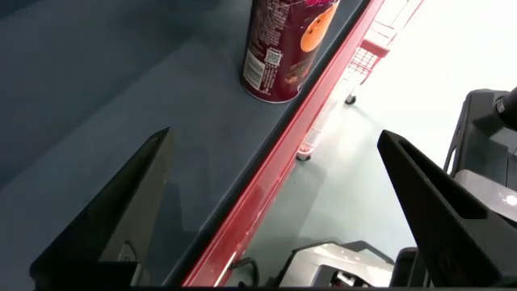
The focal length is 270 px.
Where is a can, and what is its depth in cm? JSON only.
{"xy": [289, 23], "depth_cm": 19.2}
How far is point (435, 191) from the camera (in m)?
0.09
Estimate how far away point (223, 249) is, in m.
0.21
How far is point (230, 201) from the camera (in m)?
0.21
